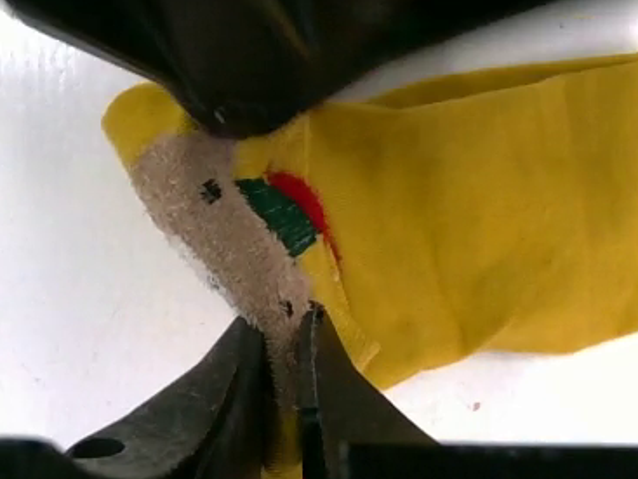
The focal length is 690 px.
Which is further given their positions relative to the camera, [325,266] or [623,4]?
[623,4]

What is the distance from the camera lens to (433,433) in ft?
0.693

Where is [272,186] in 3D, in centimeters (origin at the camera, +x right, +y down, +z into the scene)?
(-1.0, -1.1, 14.0)

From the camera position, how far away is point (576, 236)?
0.199m

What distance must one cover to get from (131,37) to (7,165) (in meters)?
0.111

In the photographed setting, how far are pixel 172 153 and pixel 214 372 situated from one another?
0.043 meters

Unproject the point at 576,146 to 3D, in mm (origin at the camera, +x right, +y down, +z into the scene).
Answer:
(73, -27, 196)

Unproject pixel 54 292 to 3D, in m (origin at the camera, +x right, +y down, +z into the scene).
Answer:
(-0.073, 0.015, 0.188)

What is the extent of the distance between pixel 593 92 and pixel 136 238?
13.5 cm

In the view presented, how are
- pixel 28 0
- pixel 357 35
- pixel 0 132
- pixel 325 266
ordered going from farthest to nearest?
1. pixel 0 132
2. pixel 325 266
3. pixel 357 35
4. pixel 28 0

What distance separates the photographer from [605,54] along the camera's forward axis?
0.199 metres

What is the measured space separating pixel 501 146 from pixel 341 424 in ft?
0.421

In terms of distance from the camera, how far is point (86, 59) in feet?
0.589

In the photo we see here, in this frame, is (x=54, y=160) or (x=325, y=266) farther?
(x=54, y=160)

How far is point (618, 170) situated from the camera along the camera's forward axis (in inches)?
7.76

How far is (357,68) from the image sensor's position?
10.1cm

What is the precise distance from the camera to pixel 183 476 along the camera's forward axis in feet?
0.210

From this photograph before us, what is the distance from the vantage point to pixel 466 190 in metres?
0.192

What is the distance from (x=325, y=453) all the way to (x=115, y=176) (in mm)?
132

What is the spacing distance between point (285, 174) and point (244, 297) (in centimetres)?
3.4

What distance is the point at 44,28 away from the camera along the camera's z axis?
0.252 feet

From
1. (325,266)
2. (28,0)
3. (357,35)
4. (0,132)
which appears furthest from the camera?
(0,132)
